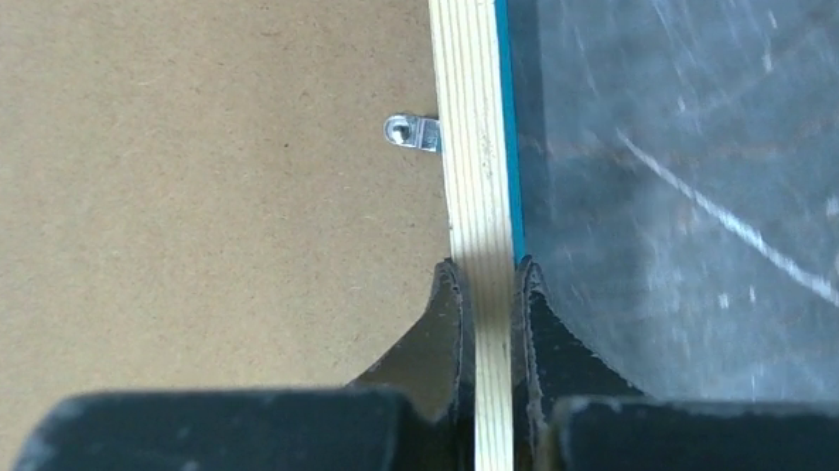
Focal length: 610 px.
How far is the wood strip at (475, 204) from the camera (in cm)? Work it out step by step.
Physical size ≈ 1.6 cm
Edges: (448, 207), (510, 201)
Size in pixels = √((510 - 448)² + (207 - 201)²) = 62 px
Depth = focal length · physical size / size in pixels = 610 · 1.6 / 62 = 15.7 cm
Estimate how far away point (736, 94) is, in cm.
14.9
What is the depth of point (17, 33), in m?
0.170
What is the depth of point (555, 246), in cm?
16.1
